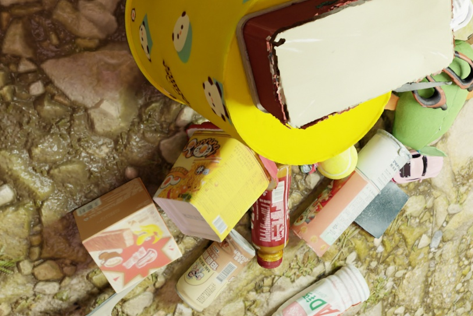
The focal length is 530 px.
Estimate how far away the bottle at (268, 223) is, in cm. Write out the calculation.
Edge pixels: (278, 165), (275, 267)
Actual span across the line of sight: about 15.2 cm
Span in the image = sqrt((278 - 275)^2 + (267 - 165)^2) = 102 px
Depth = focal length * actual span / span in the image = 530 * 15.2 / 102 = 79.0 cm
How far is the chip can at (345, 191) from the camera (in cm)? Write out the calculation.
Edge pixels: (398, 140), (306, 241)
Actual span across the line of sight: about 21.6 cm
Span in the image = sqrt((398 - 306)^2 + (241 - 140)^2) = 137 px
Depth = focal length * actual span / span in the image = 530 * 21.6 / 137 = 83.6 cm
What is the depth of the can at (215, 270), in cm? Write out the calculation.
Edge pixels: (244, 238), (184, 302)
Actual span across the line of sight: about 12.8 cm
Span in the image = sqrt((244 - 184)^2 + (302 - 238)^2) = 88 px
Depth = focal length * actual span / span in the image = 530 * 12.8 / 88 = 77.1 cm
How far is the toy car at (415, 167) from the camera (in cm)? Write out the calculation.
Edge pixels: (392, 180), (443, 157)
Actual span across the line of sight: about 9.7 cm
Span in the image = sqrt((443 - 392)^2 + (180 - 157)^2) = 56 px
Depth = focal length * actual span / span in the image = 530 * 9.7 / 56 = 91.8 cm
